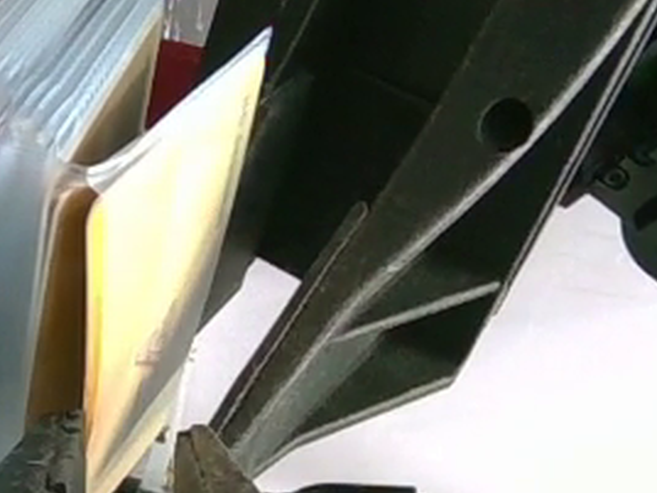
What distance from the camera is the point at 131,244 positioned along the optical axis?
0.14 m

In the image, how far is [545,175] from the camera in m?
0.21

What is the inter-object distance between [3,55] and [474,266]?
0.345ft

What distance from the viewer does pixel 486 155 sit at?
0.548 ft

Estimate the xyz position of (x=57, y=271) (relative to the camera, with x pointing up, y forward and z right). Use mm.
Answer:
(-3, 126, -33)

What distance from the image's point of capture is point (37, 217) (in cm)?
12.3

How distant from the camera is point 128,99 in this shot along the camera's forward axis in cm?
16.1

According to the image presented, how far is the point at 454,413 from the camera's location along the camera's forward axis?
775 mm

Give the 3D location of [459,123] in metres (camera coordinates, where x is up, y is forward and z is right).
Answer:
(0.018, 0.168, 0.019)

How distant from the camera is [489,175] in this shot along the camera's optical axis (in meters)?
0.17

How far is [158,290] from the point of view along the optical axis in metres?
0.16

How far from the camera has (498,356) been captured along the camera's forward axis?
750 mm

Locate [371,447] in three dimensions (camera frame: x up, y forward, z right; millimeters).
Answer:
(-149, 794, 29)
